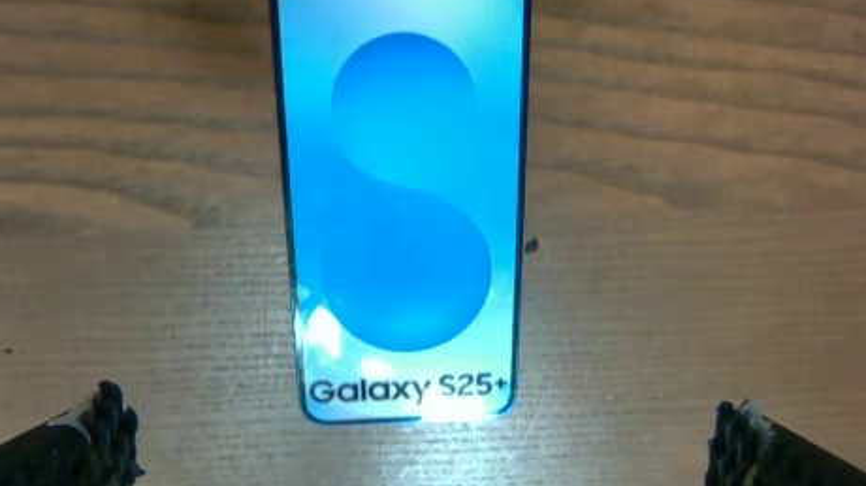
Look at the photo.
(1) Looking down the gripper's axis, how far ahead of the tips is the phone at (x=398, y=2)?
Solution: 11.5 centimeters
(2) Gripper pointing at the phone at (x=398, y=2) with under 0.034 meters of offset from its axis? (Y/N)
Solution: N
